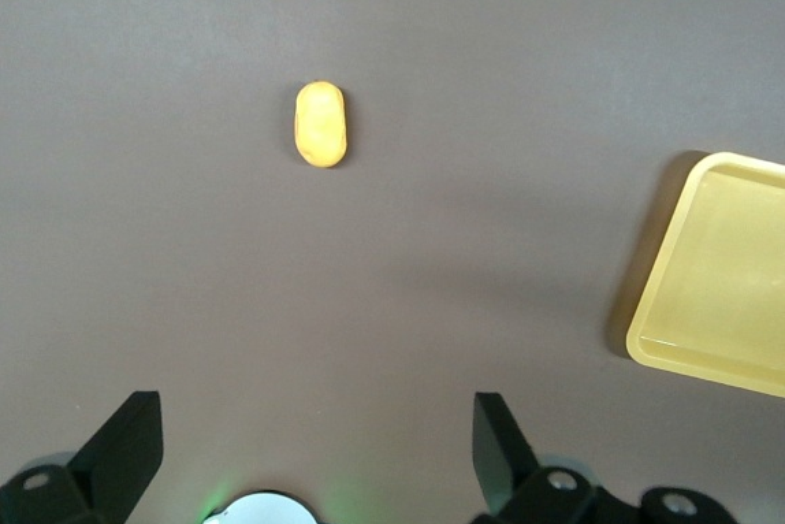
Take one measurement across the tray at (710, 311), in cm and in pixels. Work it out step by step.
True size ≈ 26.7 cm
Opposite edges: (702, 378), (753, 158)
Apparent size = √((753 - 702)² + (378 - 158)²) = 226 px
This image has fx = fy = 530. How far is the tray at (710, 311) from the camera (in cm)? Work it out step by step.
Depth = focal length × true size / apparent size = 530 × 26.7 / 226 = 62.6 cm
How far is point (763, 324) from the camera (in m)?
0.635
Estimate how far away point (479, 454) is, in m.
0.142
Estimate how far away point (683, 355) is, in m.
0.648
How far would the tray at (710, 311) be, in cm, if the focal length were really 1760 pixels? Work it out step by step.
Depth = focal length × true size / apparent size = 1760 × 26.7 / 226 = 207.9 cm
